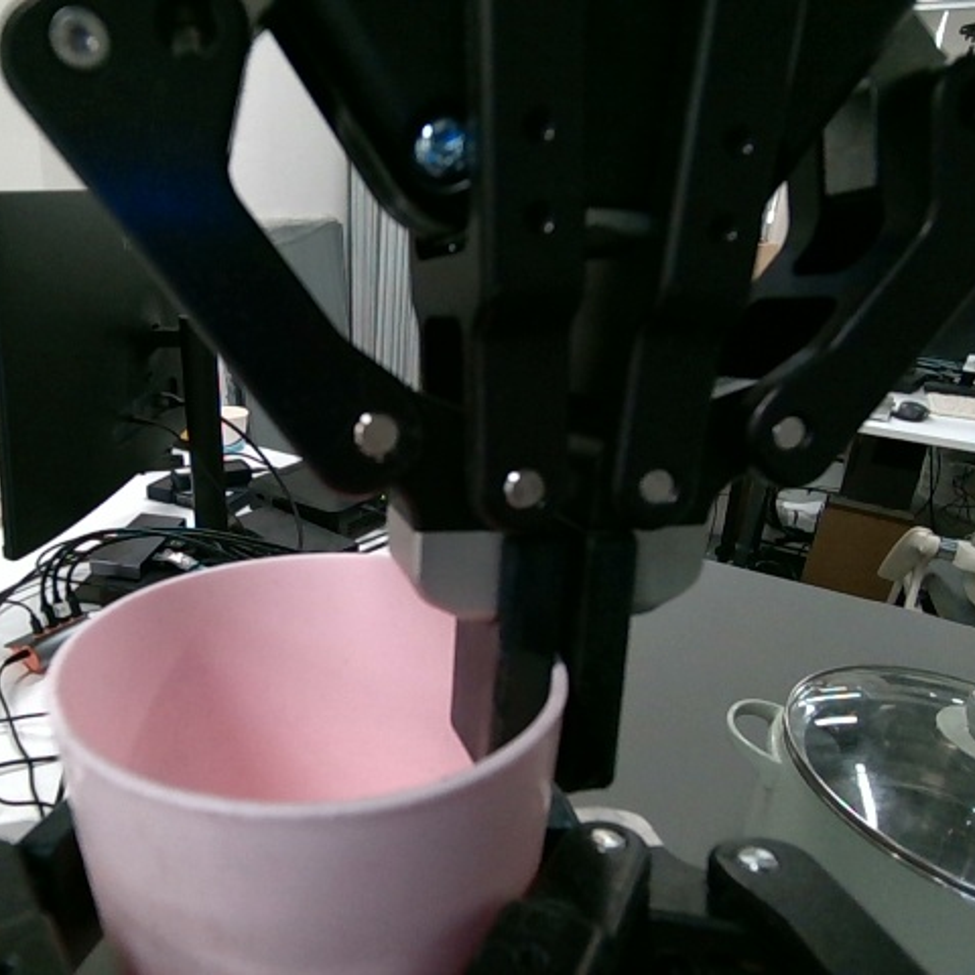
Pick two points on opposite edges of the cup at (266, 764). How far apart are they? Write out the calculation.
Physical size ≈ 6.5 cm
Edge pixels: (63, 764), (553, 764)
Size in the image = 553 - 63 = 490 px
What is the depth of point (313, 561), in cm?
15.3
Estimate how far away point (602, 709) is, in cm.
12.7
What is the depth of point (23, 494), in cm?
71.3
